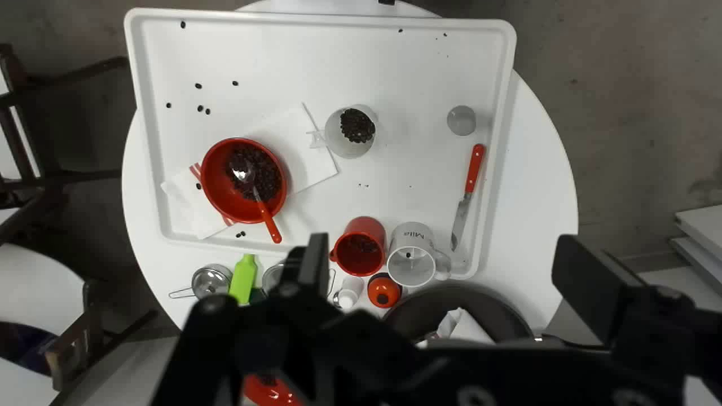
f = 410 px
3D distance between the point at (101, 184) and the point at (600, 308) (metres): 1.98
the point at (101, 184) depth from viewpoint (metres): 1.73
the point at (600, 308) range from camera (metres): 0.13
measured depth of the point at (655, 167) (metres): 1.48
